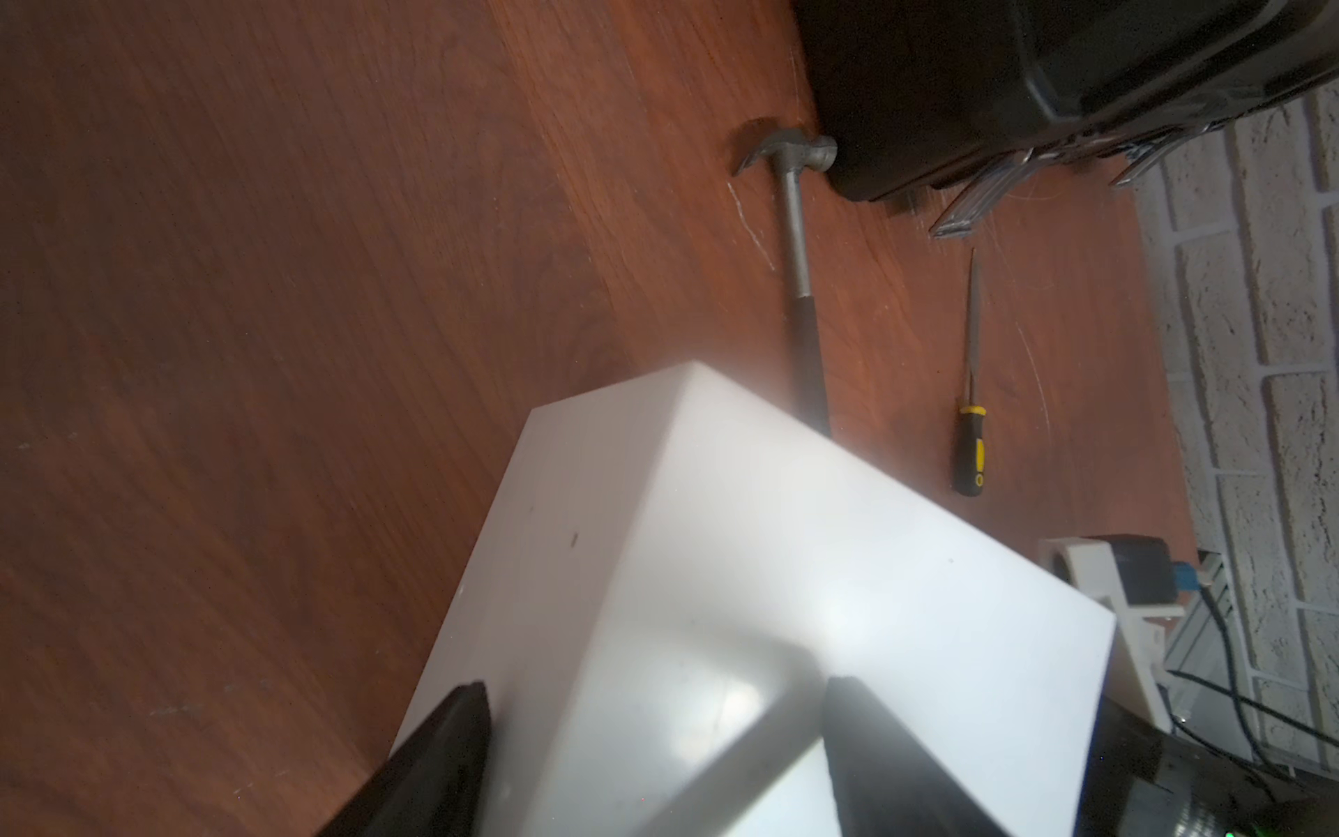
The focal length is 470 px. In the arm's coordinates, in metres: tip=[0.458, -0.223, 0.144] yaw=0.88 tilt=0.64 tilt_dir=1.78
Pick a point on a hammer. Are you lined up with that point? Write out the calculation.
Hammer: pixel (797, 155)
Going straight down, the gripper lands at: (661, 691)
Gap right in the picture ≈ 0.136 m
Gap up in the picture ≈ 0.193 m
Picture right, in the arm's axes = (cos(yaw), sin(yaw)) = (cos(0.88), sin(0.88)) = (0.637, 0.771)
Picture up, in the arm's axes = (-sin(yaw), cos(yaw)) = (-0.771, 0.637)
Move = gap right × picture right + gap up × picture up = 0.136 × (0.637, 0.771) + 0.193 × (-0.771, 0.637) = (-0.062, 0.228) m
Target = tip + move = (0.458, -0.223) + (-0.062, 0.228) = (0.396, 0.005) m
Length of the move = √((-0.062)² + 0.228²) = 0.236 m
Lined up (within 0.02 m)? 0.236 ≥ 0.02, so no
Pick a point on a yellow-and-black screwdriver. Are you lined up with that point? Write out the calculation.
Yellow-and-black screwdriver: pixel (969, 446)
Going straight down, the gripper lands at: (661, 691)
Gap right in the picture ≈ 0.301 m
Gap up in the picture ≈ 0.041 m
Picture right, in the arm's axes = (cos(yaw), sin(yaw)) = (cos(0.88), sin(0.88)) = (0.637, 0.771)
Picture up, in the arm's axes = (-sin(yaw), cos(yaw)) = (-0.771, 0.637)
Move = gap right × picture right + gap up × picture up = 0.301 × (0.637, 0.771) + 0.041 × (-0.771, 0.637) = (0.160, 0.258) m
Target = tip + move = (0.458, -0.223) + (0.160, 0.258) = (0.618, 0.035) m
Length of the move = √(0.160² + 0.258²) = 0.304 m
Lined up (within 0.02 m)? 0.304 ≥ 0.02, so no
